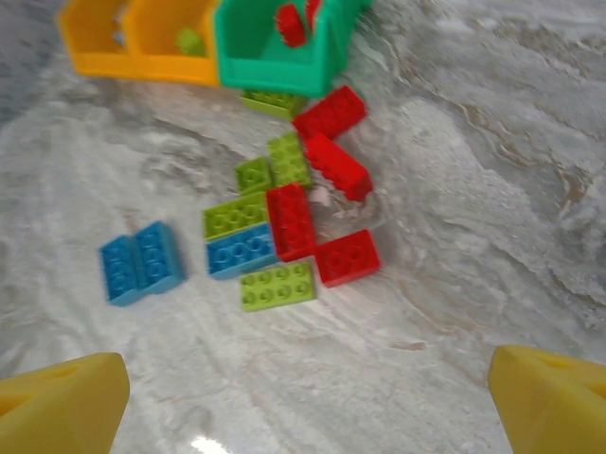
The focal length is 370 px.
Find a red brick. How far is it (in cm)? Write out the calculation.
Position in the image: (346, 257)
Edges: (318, 268), (376, 249)
Size in the image = √((376 − 318)² + (268 − 249)²) = 61 px
True size ≈ 4.8 cm
Depth = focal length × true size ÷ size in the image = 370 × 4.8 ÷ 61 = 29.1 cm
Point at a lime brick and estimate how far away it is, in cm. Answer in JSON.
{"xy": [270, 99], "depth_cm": 37.9}
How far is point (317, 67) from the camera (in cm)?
33.5
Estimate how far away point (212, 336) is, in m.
0.32
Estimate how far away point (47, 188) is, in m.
0.47
